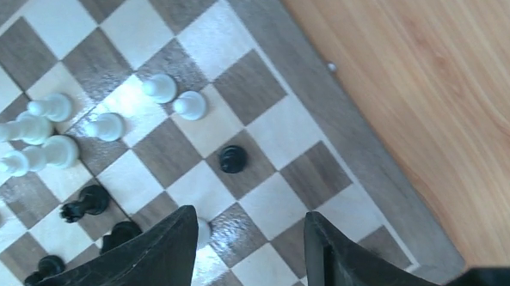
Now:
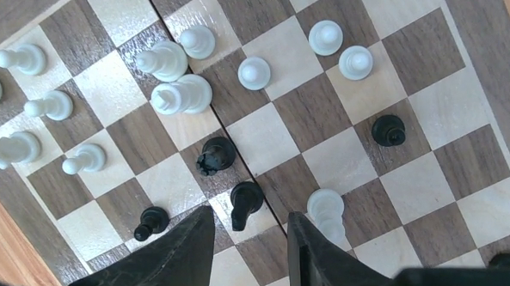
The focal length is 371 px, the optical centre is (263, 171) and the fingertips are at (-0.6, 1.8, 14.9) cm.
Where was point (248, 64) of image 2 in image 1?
[100, 120]
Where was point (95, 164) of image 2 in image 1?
out of view
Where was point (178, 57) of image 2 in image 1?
[39, 123]
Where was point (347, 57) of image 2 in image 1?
[180, 103]
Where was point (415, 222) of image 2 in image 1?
[279, 237]
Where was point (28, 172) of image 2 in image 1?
out of view
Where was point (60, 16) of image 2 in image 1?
out of view
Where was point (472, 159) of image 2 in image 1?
[314, 173]
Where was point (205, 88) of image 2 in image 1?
[67, 145]
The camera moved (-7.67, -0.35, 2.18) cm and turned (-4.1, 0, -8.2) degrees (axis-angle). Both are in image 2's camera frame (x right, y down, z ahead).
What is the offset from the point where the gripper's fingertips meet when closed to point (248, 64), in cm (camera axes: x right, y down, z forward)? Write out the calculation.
Match in image 1: (100, 120)
Lens distortion: small
Corrected for the turn = (100, 120) rotated by (4.1, 0, 8.2) degrees = (109, 70)
Shift in x = 109 − 248 = -139 px
Pixels from centre = 109 − 263 = -154 px
Depth = (focal length × move right − pixels from centre × move ahead) / shift = (371 × (-7.67) − (-154) × 2.18) / (-139) = (-2845.57 − (-335.72)) / (-139) = -2509.85 / (-139) = 18.1 cm
Right of the camera = (x − centre x) × depth / focal length = (248 − 263) × 18.1 / 371 = -0.7 cm
Down from the camera = (y − centre y) × depth / focal length = (64 − 171) × 18.1 / 371 = -5.2 cm
Offset = (right, down, depth) − fingertips = (-0.7, -5.2, 18.1) − (-0.6, 1.8, 14.9) = (-0.1, -7.0, 3.2) cm
Between the fingers? no
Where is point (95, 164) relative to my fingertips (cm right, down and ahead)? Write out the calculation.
Match in image 1: out of view, so can't triangulate
Depth by eye ≈ 20.0 cm
Right of the camera = (x − centre x) × depth / focal length = (95 − 263) × 20.0 / 371 = -9.1 cm
Down from the camera = (y − centre y) × depth / focal length = (164 − 171) × 20.0 / 371 = -0.4 cm
Offset = (right, down, depth) − fingertips = (-9.1, -0.4, 20.0) − (-0.6, 1.8, 14.9) = (-8.5, -2.2, 5.1) cm
Between the fingers? no
